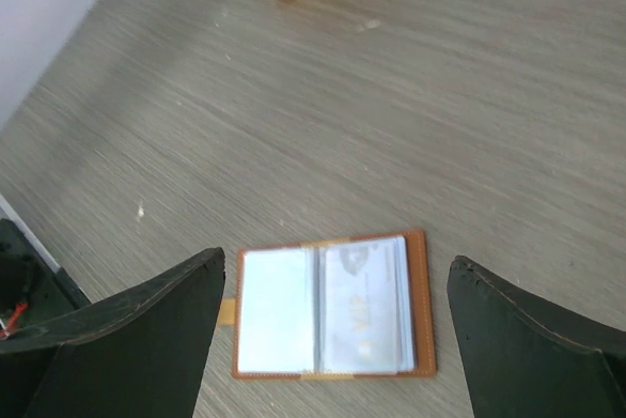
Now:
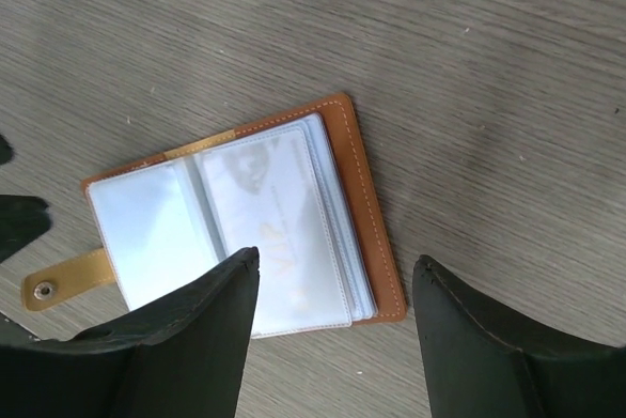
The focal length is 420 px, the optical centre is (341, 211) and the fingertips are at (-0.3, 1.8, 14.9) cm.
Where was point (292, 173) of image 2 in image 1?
[380, 267]
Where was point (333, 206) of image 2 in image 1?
[402, 292]
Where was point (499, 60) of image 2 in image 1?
[507, 227]
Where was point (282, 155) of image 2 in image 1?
[377, 255]
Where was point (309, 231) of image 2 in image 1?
[383, 305]
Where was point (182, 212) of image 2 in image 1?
[301, 281]
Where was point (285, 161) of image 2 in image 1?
[378, 259]
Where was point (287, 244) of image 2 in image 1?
[366, 310]
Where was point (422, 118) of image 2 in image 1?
[463, 250]
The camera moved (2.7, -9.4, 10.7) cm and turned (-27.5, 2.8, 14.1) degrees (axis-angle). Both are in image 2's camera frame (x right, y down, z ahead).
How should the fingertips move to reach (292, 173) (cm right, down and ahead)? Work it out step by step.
Same point in image 1: (380, 267)
Lens distortion: small
Corrected for the turn = (380, 267) rotated by (27.5, -2.8, -14.1) degrees = (348, 52)
Disparity in y = 52 − 173 = -121 px
Pixels from centre = 52 − 211 = -159 px
Depth = (focal length × move down − pixels from centre × move ahead) ÷ disparity = (420 × (-9.4) − (-159) × 10.7) ÷ (-121) = (-3948 − (-1701.3)) ÷ (-121) = -2246.7 ÷ (-121) = 18.6 cm
Right of the camera = (x − centre x) × depth ÷ focal length = (292 − 341) × 18.6 ÷ 420 = -2.2 cm
Down from the camera = (y − centre y) × depth ÷ focal length = (173 − 211) × 18.6 ÷ 420 = -1.7 cm
Offset = (right, down, depth) − fingertips = (-2.2, -1.7, 18.6) − (-0.3, 1.8, 14.9) = (-1.9, -3.5, 3.7) cm
Between the fingers? no
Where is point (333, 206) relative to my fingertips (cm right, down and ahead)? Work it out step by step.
Same point in image 1: (402, 292)
Lens distortion: small
Corrected for the turn = (402, 292) rotated by (27.5, -2.8, -14.1) degrees = (375, 73)
Disparity in y = 73 − 206 = -133 px
Pixels from centre = 73 − 211 = -138 px
Depth = (focal length × move down − pixels from centre × move ahead) ÷ disparity = (420 × (-9.4) − (-138) × 10.7) ÷ (-133) = (-3948 − (-1476.6)) ÷ (-133) = -2471.4 ÷ (-133) = 18.6 cm
Right of the camera = (x − centre x) × depth ÷ focal length = (333 − 341) × 18.6 ÷ 420 = -0.4 cm
Down from the camera = (y − centre y) × depth ÷ focal length = (206 − 211) × 18.6 ÷ 420 = -0.2 cm
Offset = (right, down, depth) − fingertips = (-0.4, -0.2, 18.6) − (-0.3, 1.8, 14.9) = (-0.1, -2.0, 3.7) cm
Between the fingers? no
